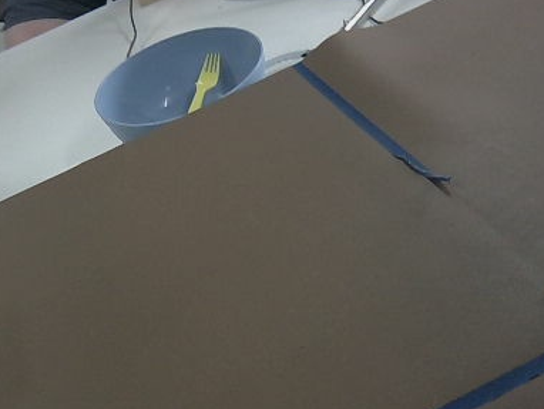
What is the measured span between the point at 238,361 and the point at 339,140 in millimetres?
218

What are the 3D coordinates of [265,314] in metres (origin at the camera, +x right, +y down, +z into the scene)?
(-0.004, 0.071, 0.429)

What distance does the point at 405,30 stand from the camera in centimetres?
64.9

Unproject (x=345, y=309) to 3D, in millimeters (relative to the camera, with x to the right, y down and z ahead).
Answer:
(45, 66, 415)

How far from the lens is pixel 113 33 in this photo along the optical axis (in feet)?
3.638

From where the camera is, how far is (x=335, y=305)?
42.0 cm

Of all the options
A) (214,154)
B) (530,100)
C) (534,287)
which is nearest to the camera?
(534,287)

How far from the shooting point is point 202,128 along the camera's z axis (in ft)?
2.012

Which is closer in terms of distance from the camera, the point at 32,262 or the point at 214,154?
the point at 32,262

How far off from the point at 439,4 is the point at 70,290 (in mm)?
444

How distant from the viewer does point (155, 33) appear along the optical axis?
41.82 inches

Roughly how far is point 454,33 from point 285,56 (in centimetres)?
29.7

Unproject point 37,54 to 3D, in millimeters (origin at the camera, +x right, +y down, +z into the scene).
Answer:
(-406, -260, 1134)

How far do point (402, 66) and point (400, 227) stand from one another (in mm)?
203

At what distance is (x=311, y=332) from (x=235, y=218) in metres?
0.131

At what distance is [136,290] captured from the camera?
475 millimetres

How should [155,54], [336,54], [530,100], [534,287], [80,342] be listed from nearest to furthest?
1. [534,287]
2. [80,342]
3. [530,100]
4. [336,54]
5. [155,54]

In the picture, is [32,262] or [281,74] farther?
[281,74]

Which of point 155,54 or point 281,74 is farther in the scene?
point 155,54

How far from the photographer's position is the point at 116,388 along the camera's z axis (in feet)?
1.353

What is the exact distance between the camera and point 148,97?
2.575ft

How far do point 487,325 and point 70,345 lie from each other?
0.893 ft

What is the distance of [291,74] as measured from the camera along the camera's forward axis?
643 millimetres
